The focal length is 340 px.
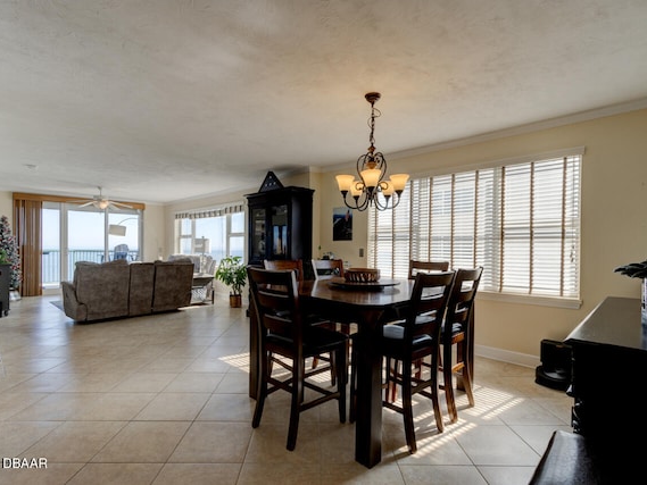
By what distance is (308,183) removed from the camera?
5119mm

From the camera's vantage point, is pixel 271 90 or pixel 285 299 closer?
pixel 285 299

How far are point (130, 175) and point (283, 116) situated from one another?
3.94 metres

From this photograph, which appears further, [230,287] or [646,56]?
[230,287]

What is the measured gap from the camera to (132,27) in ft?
5.97

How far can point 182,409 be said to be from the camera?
2354 millimetres

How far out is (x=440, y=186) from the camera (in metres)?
3.93

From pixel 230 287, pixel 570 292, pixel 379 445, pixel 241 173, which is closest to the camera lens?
pixel 379 445

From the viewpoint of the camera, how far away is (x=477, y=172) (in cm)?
365

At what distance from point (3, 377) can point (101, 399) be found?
44.0 inches

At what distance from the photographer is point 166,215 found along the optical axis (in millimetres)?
9199

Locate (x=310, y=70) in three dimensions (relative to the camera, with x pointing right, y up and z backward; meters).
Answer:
(-0.08, 1.15, -2.28)

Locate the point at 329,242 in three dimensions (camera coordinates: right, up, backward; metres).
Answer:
(0.08, 0.00, -5.06)

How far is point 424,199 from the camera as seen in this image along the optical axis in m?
4.06

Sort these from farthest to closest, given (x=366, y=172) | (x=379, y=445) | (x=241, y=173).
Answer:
1. (x=241, y=173)
2. (x=366, y=172)
3. (x=379, y=445)

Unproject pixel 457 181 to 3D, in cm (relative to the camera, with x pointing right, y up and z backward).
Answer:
(150, 69, -380)

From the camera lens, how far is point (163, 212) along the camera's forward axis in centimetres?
925

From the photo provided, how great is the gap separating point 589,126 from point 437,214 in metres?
1.56

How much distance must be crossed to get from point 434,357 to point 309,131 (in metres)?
2.50

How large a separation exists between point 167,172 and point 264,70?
152 inches

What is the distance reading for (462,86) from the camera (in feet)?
8.20

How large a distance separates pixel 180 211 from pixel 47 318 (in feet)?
13.6

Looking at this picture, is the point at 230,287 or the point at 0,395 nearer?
the point at 0,395
